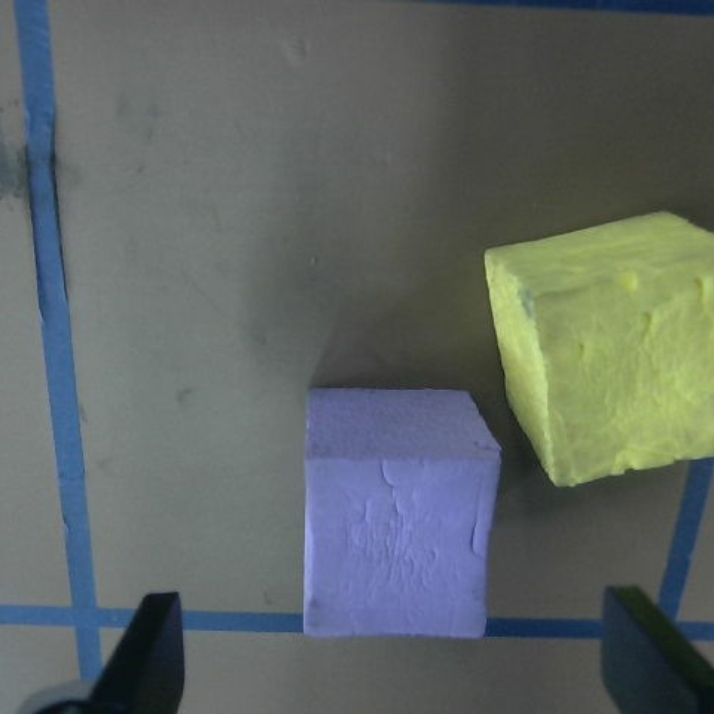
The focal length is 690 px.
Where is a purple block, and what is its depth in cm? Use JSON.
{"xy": [402, 510], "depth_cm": 20.1}
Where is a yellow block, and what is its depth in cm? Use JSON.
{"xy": [625, 344], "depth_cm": 18.5}
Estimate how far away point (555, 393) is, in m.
0.189
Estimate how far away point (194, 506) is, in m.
0.266
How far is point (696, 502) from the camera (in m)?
0.268
